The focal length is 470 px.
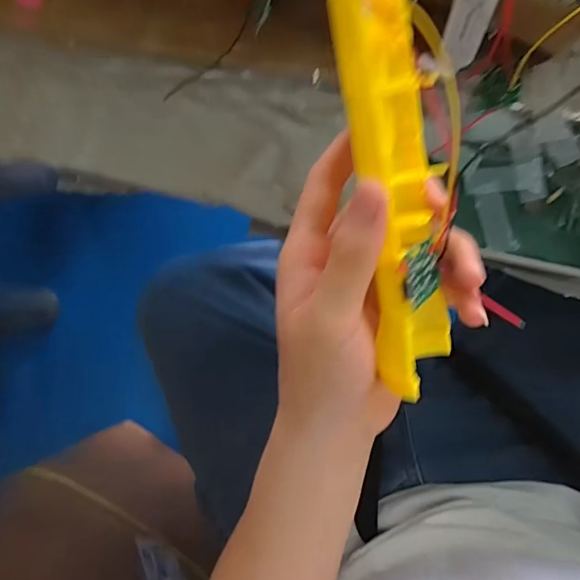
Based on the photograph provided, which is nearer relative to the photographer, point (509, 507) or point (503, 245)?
point (503, 245)

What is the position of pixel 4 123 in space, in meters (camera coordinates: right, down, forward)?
(-0.210, -0.123, 0.362)

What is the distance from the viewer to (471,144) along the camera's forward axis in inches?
12.28

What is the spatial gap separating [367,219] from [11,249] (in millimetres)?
1191

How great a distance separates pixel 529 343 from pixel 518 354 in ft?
0.05

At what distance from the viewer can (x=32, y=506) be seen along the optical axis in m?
0.61

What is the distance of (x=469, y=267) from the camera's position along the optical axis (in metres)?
0.20

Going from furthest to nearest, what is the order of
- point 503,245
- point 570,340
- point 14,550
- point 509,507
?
1. point 14,550
2. point 570,340
3. point 509,507
4. point 503,245

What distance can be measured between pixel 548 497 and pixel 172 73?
435 millimetres

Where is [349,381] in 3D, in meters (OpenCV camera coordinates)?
(0.026, 0.039, 0.194)

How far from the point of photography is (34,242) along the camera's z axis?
3.728ft

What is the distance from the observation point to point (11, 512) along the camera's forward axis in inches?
23.08

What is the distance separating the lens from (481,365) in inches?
18.26

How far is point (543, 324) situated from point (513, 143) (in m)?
0.22

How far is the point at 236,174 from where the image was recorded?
329 millimetres

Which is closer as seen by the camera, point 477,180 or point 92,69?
point 477,180

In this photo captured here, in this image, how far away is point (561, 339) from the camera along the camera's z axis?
0.44 metres

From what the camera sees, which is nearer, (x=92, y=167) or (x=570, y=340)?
(x=92, y=167)

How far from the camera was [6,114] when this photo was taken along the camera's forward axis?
0.36m

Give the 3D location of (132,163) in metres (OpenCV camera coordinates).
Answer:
(-0.114, -0.093, 0.353)

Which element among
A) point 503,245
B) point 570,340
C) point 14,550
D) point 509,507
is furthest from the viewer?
point 14,550

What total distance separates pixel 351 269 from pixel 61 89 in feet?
0.99

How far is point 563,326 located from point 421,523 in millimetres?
237
